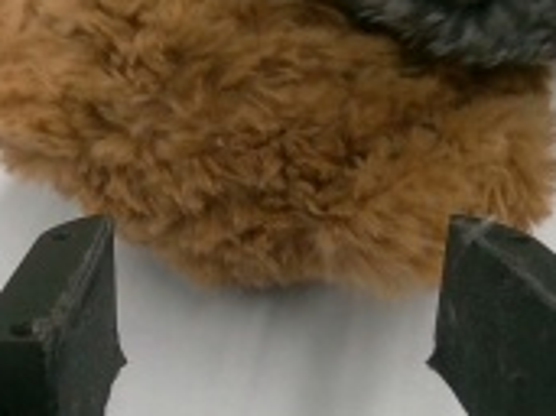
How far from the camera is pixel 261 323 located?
0.206 meters

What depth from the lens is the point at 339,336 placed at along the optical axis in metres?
0.203

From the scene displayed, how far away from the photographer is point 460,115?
14.4cm

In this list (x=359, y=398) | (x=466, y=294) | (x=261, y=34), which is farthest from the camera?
(x=359, y=398)

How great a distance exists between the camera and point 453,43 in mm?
135

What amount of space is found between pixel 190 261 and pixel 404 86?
0.064 m

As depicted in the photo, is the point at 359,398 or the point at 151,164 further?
the point at 359,398

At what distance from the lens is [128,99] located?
0.146 m

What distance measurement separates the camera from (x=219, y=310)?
0.684ft

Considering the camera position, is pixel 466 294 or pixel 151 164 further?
pixel 151 164

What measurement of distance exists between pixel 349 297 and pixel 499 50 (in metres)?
0.095

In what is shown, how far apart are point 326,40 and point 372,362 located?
0.096m

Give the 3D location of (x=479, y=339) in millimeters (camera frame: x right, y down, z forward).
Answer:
(24, 16, 88)

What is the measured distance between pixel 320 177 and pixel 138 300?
0.289 ft

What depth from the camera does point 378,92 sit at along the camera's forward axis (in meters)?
0.145

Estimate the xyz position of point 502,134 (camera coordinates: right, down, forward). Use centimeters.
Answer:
(4.2, -1.4, 13.9)

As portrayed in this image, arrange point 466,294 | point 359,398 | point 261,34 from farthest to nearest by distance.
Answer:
point 359,398
point 261,34
point 466,294

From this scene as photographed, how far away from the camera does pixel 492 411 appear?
0.280ft

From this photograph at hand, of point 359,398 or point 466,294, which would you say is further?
point 359,398

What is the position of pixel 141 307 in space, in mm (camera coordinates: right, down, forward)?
(-41, 30, 210)

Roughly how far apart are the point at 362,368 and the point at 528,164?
0.082 m

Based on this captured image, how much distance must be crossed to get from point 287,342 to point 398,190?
0.075m

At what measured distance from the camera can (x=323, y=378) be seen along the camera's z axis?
19.6 centimetres
